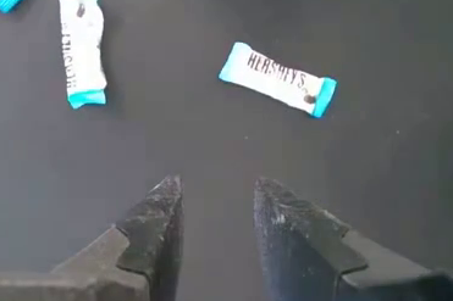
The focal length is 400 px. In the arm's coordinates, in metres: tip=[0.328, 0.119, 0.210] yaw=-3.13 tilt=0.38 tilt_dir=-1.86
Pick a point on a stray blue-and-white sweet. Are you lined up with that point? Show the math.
Stray blue-and-white sweet: at (304, 90)
Where the gripper would land: (169, 155)
Offset right in the picture ≈ 0.116 m
Offset up in the picture ≈ 0.055 m
Picture right, in the arm's axes = (cos(yaw), sin(yaw)) = (cos(-3.13), sin(-3.13)) = (-1.000, -0.012)
Picture up, in the arm's axes = (-sin(yaw), cos(yaw)) = (0.012, -1.000)
Move = offset right × picture right + offset up × picture up = 0.116 × (-1.000, -0.012) + 0.055 × (0.012, -1.000) = (-0.115, -0.056) m
Target = tip + move = (0.328, 0.119) + (-0.115, -0.056) = (0.213, 0.063) m
Distance to move = √((-0.115)² + (-0.056)²) = 0.128 m
Lined up (within 0.02 m)? 0.128 ≥ 0.02, so no
